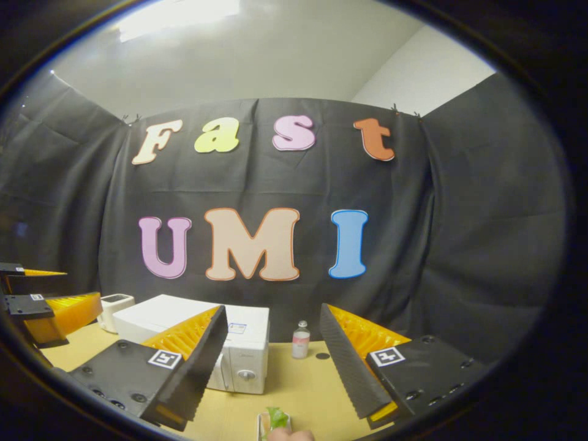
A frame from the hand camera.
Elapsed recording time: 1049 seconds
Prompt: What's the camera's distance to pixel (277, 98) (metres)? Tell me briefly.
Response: Maybe 0.852 metres.

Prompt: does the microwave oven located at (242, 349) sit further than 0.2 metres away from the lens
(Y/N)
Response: Y

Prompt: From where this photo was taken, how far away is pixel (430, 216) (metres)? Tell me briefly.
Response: About 0.787 metres from the camera.

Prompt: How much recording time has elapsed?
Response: The elapsed recording time is 1049 seconds.

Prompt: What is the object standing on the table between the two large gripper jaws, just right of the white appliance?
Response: A small clear bottle

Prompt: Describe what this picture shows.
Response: A fisheye view shows black and orange gripper jaws over a tan table with a white box-shaped appliance and a small bottle, in front of a black curtain decorated with large letters.

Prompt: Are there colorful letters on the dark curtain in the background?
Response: Yes, colorful letters are attached to the dark curtain.

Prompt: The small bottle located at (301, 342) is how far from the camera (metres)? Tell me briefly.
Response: Roughly 0.579 metres from the viewpoint.

